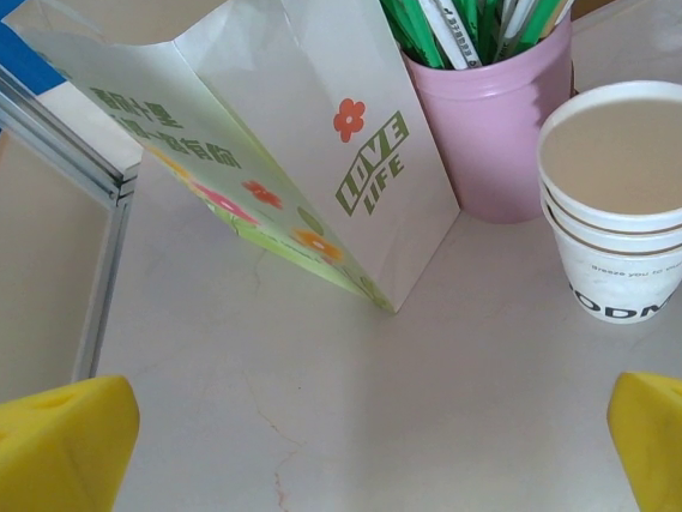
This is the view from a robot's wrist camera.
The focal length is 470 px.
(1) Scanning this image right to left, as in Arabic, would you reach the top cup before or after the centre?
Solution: before
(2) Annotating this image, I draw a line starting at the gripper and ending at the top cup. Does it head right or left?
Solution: right
